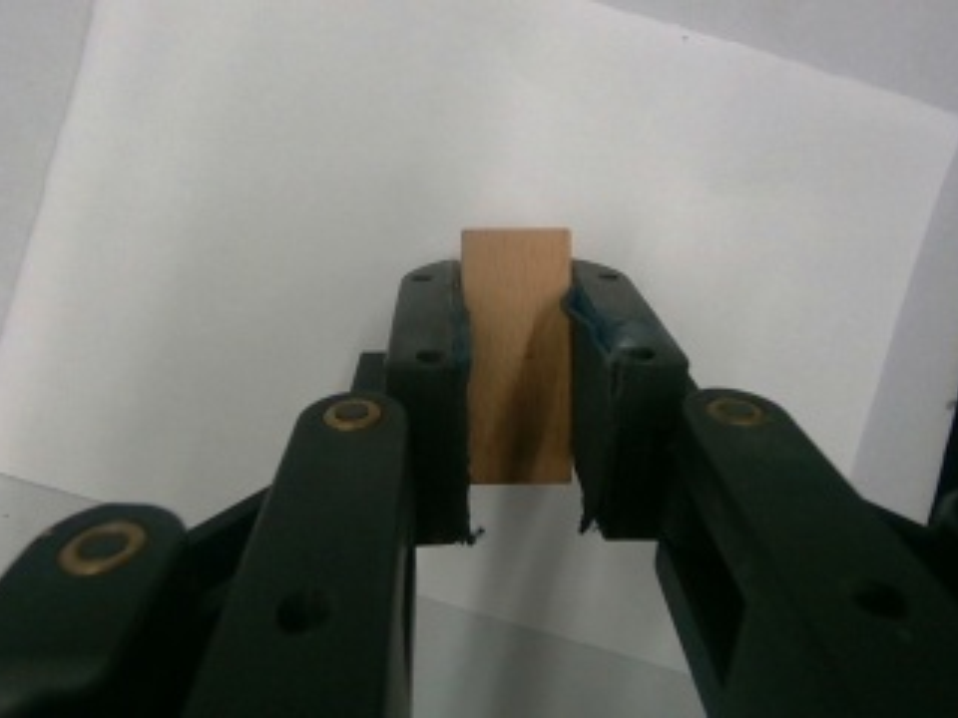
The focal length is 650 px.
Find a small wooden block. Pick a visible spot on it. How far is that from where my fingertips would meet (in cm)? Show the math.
Where the fingertips would meet: pixel (505, 331), depth ≈ 10.8 cm
Small wooden block: pixel (516, 261), depth ≈ 9.6 cm
Forward = object depth − fingertip depth = 9.6 − 10.8 = -1.2 cm
Right of the fingertips ≈ 0.1 cm
Down from the fingertips ≈ -1.0 cm
Distance = √(forward² + right² + down²) = √((-1.2)² + 0.1² + (-1.0)²) = 1.6 cm
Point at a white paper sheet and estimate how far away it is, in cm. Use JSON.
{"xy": [297, 136], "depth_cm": 11.3}
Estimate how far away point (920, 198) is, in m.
0.11
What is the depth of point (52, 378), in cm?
11.3
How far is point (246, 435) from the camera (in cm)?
11.3
